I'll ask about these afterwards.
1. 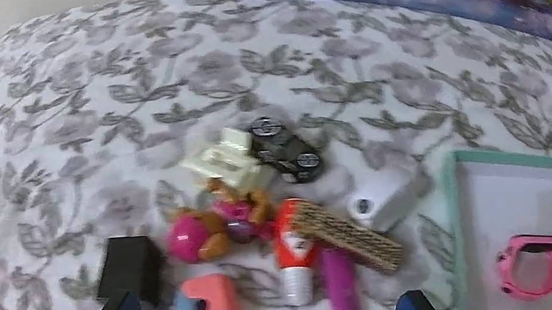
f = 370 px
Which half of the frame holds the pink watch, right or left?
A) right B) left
A

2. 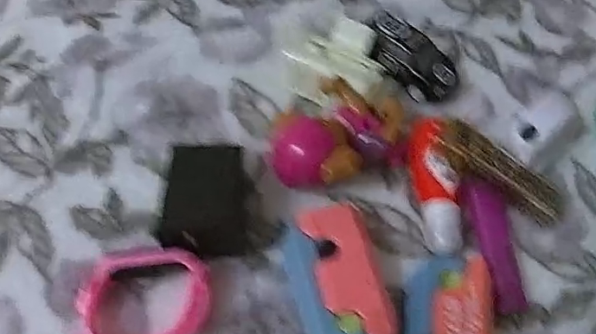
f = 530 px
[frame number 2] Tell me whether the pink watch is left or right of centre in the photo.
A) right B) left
B

